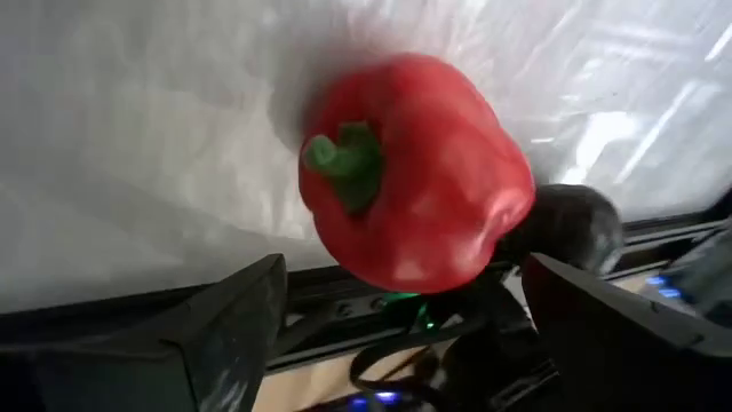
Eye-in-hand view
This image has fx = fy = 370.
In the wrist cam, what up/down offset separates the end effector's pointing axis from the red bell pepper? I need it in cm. 2.5 cm up
